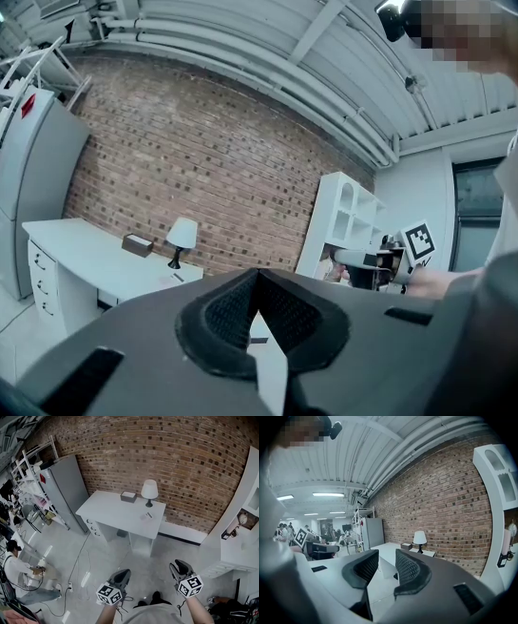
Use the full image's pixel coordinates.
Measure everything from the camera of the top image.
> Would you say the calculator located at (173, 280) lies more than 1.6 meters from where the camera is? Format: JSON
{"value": false}
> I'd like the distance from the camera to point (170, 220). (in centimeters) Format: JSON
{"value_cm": 103}
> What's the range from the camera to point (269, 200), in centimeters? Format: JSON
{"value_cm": 131}
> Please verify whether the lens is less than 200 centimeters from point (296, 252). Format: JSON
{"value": true}
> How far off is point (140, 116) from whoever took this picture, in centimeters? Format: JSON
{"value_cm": 89}
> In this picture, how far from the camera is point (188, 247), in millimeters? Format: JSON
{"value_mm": 904}
